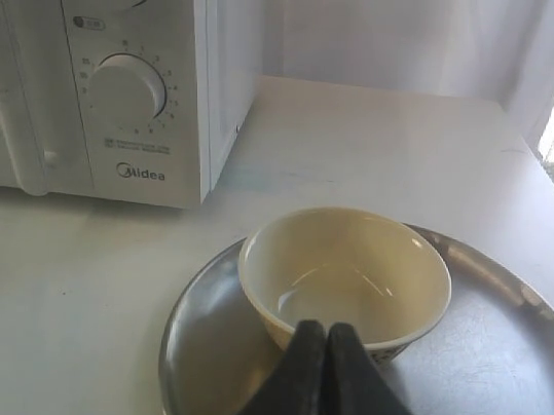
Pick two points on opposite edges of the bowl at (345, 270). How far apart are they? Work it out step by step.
Real size ≈ 13.0 cm
Edges: (239, 276), (451, 283)
Size in pixels = sqrt((451 - 239)^2 + (283 - 276)^2) = 212 px
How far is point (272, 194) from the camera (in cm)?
47.9
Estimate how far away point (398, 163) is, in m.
0.56
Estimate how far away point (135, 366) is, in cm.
30.7
